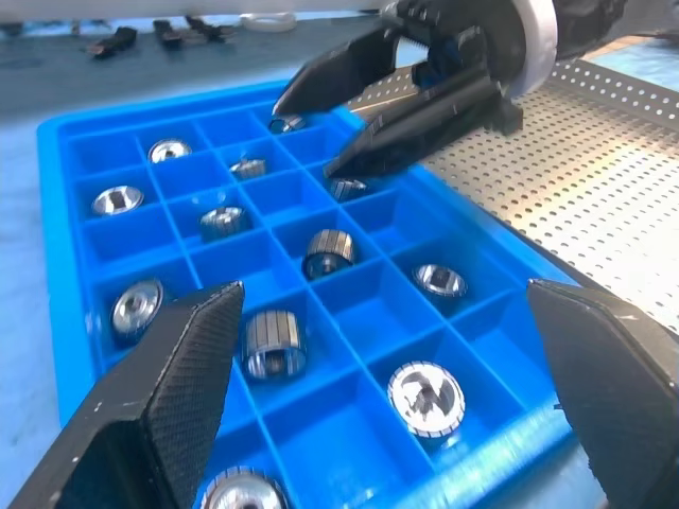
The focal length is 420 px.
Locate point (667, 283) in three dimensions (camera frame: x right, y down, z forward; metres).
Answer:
(0.243, 0.021, 0.304)

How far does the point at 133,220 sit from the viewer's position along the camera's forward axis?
10.61 inches

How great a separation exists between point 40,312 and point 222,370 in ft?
0.76

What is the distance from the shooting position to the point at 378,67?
23.6 cm

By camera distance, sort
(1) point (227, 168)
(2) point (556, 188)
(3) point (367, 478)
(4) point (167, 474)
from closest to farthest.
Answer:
(4) point (167, 474)
(3) point (367, 478)
(1) point (227, 168)
(2) point (556, 188)

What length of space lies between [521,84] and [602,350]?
0.17 m

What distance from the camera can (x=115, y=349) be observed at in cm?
21.8

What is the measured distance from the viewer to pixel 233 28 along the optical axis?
0.71 meters

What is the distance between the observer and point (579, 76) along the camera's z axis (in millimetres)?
588

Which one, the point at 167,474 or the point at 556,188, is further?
the point at 556,188

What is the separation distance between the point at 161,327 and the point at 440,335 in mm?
176

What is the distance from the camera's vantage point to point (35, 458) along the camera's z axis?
0.19 meters

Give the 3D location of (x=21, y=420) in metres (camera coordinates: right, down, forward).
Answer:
(-0.161, 0.083, 0.204)

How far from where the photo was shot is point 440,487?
0.15 m

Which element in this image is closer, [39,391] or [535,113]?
[39,391]

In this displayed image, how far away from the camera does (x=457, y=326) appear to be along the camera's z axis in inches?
9.08

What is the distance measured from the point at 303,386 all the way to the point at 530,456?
11.3 cm

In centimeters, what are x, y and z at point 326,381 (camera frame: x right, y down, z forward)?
(-0.7, 6.0, 19.9)

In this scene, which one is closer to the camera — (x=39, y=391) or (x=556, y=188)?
(x=39, y=391)

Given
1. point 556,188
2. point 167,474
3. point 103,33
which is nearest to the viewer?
point 167,474

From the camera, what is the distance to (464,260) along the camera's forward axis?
270 millimetres

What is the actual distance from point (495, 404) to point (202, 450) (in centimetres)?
16.8

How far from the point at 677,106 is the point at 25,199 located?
0.72m
